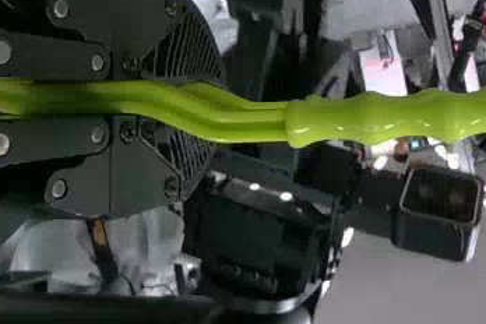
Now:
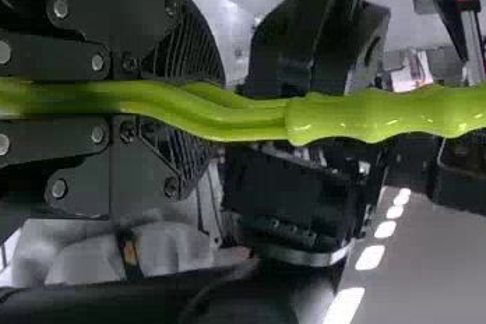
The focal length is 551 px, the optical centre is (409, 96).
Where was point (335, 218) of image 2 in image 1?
moved
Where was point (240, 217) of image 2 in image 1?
moved
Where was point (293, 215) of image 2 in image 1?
moved
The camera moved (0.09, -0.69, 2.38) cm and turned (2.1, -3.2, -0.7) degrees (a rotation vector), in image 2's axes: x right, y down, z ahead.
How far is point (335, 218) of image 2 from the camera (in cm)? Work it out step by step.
Same point in image 1: it moved, so can't triangulate
Estimated depth ≈ 34.4 cm
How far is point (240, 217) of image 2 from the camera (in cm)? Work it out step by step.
Same point in image 1: it moved, so can't triangulate
Estimated depth ≈ 35.6 cm
